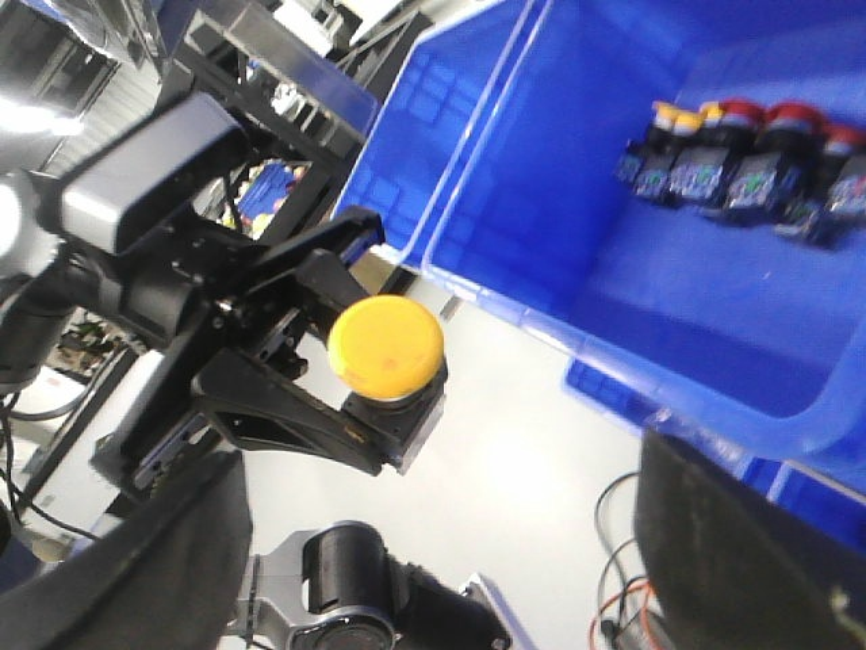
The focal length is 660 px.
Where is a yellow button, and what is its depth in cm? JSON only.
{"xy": [386, 341], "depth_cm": 21.7}
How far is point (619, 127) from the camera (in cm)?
63.6
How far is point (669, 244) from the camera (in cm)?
56.9
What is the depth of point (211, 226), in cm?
29.9
